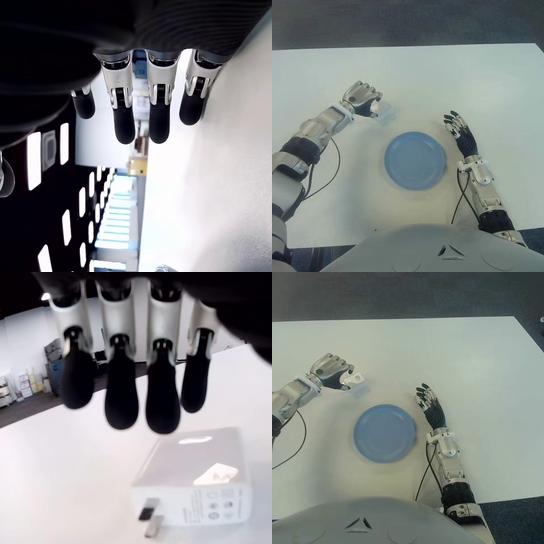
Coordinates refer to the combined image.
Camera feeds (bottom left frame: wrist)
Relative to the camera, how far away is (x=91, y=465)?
201 mm

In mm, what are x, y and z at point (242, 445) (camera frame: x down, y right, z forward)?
(21, 59, 120)

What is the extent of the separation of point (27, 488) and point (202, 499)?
15.0 cm

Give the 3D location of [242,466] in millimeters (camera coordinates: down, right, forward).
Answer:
(28, 50, 102)

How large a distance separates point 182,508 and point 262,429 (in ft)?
0.435

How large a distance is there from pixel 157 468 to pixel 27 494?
120 mm

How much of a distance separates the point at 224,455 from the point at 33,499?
14.4 cm

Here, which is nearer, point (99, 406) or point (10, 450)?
point (10, 450)

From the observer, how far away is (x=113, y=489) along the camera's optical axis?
0.158 metres

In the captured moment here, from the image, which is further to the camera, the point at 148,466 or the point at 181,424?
the point at 181,424

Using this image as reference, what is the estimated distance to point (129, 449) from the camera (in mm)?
216

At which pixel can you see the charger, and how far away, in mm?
[197,484], 99 mm

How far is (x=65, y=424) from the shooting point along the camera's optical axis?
1.121 ft

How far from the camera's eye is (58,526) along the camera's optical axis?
126 millimetres

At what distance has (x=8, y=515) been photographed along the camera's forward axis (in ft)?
0.461

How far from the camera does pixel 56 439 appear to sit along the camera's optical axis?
28.8cm

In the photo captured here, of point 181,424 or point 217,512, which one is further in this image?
point 181,424

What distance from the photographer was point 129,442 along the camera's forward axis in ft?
0.759
